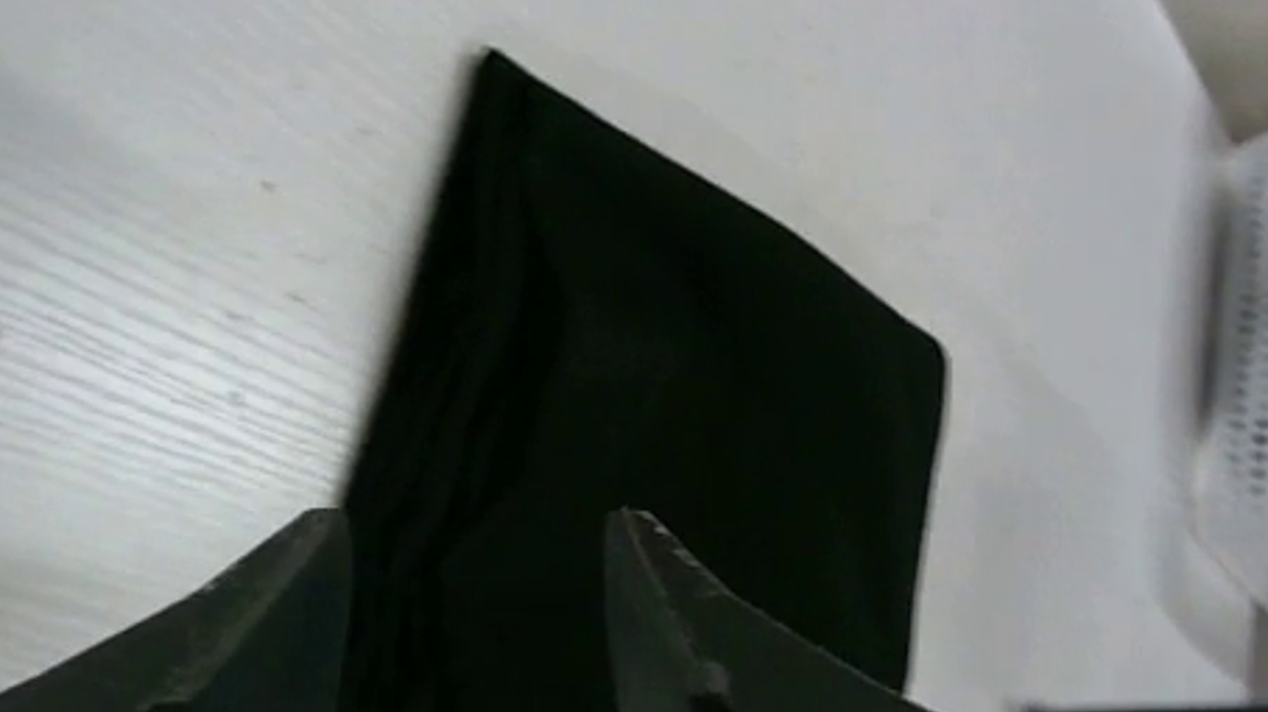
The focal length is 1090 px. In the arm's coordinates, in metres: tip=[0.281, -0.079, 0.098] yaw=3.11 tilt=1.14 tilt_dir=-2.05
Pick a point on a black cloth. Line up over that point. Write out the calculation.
Black cloth: at (618, 342)
Going straight down, the gripper lands at: (175, 526)
Error right in the image ≈ 0.126 m
Error up in the image ≈ 0.048 m
Image right, in the arm's axes = (cos(yaw), sin(yaw)) = (cos(3.11), sin(3.11)) = (-1.000, 0.032)
Image up, in the arm's axes = (-sin(yaw), cos(yaw)) = (-0.032, -1.000)
Move = error right · image right + error up · image up = 0.126 · (-1.000, 0.032) + 0.048 · (-0.032, -1.000) = (-0.128, -0.044) m
Target = tip + move = (0.281, -0.079) + (-0.128, -0.044) = (0.153, -0.123) m
Distance to move = √((-0.128)² + (-0.044)²) = 0.135 m
Already lined up (within 0.02 m)? 0.135 ≥ 0.02, so no
